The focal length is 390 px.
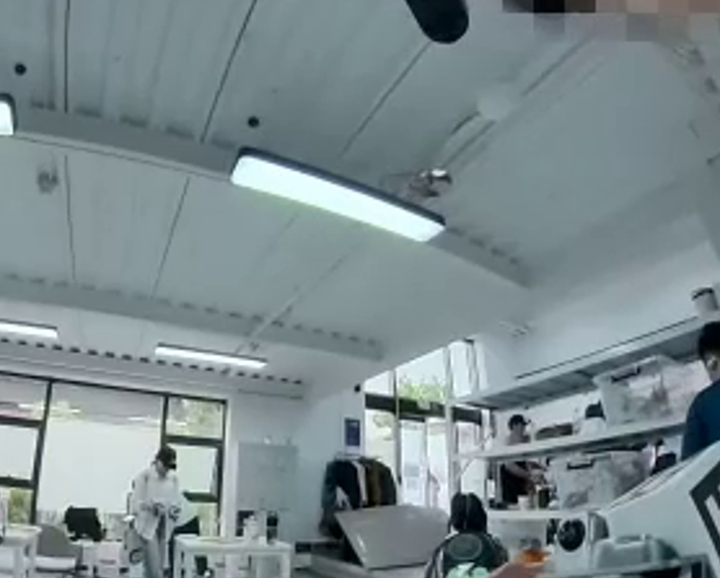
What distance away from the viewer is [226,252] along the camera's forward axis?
2.824m

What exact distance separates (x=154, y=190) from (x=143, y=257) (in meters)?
0.766

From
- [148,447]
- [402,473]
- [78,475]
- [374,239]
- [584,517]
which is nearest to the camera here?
[584,517]

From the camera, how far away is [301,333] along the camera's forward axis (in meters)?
4.109

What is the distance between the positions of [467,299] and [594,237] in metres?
1.198

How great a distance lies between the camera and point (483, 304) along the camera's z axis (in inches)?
147.21

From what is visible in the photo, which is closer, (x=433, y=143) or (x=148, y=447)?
(x=433, y=143)

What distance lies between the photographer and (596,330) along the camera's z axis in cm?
701.7

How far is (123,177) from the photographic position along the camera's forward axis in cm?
204.3

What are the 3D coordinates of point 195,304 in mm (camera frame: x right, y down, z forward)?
(-1515, 105, 3442)

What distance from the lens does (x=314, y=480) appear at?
5.182 metres

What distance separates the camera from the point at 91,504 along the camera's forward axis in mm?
3542

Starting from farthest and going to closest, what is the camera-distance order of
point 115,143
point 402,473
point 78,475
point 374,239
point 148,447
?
1. point 402,473
2. point 148,447
3. point 78,475
4. point 374,239
5. point 115,143

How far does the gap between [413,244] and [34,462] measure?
4974mm

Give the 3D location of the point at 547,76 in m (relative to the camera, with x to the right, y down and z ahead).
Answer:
(0.912, -1.013, 1.842)

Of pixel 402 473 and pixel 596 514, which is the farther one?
pixel 402 473

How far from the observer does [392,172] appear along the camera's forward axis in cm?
234.2

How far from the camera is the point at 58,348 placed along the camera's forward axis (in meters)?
3.961

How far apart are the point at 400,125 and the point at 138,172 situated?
1451 millimetres

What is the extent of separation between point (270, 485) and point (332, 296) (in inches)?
111.18

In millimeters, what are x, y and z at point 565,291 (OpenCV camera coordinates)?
(1581, -27, 3055)

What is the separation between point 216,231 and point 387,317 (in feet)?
6.522
